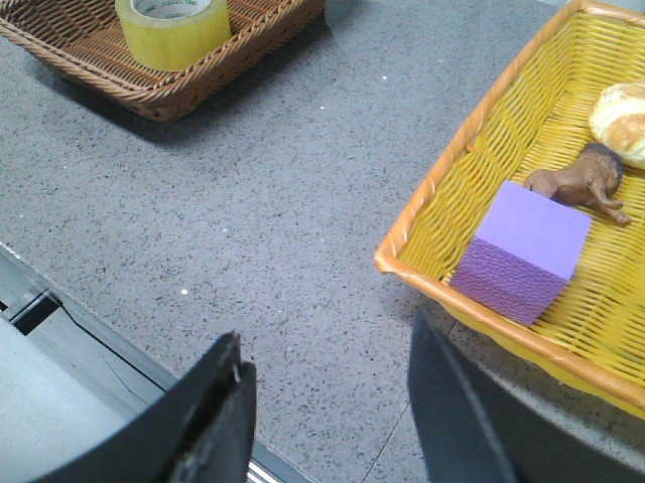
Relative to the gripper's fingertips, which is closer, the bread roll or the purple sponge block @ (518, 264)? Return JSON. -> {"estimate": "purple sponge block"}
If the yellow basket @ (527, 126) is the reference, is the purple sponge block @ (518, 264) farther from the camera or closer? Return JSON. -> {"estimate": "closer"}
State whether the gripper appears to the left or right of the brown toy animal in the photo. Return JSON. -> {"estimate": "left"}
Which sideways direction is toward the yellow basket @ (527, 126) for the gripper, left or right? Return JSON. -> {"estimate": "right"}
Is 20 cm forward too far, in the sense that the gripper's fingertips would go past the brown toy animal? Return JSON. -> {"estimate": false}
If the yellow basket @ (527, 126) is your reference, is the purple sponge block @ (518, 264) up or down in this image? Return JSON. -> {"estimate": "down"}
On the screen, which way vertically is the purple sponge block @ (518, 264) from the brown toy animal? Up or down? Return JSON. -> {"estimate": "down"}
